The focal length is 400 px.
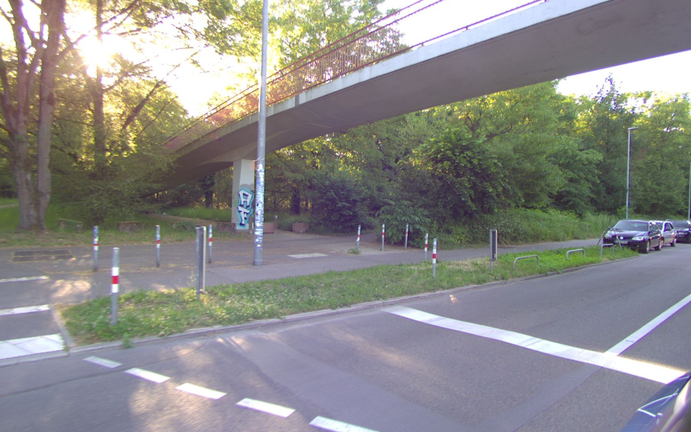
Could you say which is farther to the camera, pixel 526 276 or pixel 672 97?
pixel 672 97

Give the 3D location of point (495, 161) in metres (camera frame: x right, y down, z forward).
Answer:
(6.76, -2.28, 17.70)

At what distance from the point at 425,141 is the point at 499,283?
45.8 feet

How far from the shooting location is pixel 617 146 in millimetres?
40995

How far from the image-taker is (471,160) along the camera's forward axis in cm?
1768

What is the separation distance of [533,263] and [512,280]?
3089 millimetres

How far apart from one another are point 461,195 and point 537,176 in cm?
485

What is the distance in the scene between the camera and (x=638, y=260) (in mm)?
14515

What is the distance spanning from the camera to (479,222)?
685 inches

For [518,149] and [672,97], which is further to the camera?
[672,97]

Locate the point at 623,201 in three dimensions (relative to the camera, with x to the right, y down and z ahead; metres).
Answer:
(22.66, -1.15, 32.93)

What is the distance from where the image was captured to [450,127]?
18.6 metres

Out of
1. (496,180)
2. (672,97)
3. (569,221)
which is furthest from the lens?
(672,97)

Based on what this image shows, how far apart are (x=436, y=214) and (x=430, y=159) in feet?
8.99

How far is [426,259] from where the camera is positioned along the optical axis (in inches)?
451

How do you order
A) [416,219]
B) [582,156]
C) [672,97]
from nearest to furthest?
[416,219] → [582,156] → [672,97]

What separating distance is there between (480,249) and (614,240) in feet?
26.9

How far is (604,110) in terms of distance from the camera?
40193 millimetres

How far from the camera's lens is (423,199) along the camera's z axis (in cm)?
1652

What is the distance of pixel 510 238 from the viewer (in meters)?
19.6

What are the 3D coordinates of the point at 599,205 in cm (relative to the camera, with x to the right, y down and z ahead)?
(1971, -76, 3128)

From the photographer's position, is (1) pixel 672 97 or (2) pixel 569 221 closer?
(2) pixel 569 221

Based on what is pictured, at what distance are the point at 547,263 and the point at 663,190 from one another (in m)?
41.8
